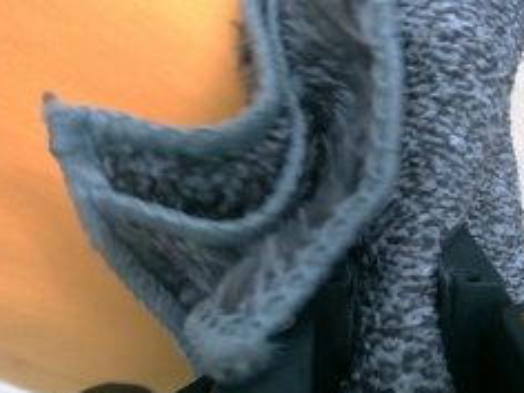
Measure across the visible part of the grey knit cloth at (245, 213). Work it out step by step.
True size ≈ 10.1 cm
Edges: (78, 213), (520, 213)
Apparent size = 520 − 78 = 442 px
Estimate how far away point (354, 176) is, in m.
0.087
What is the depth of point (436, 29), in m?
0.093
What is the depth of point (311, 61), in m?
0.097
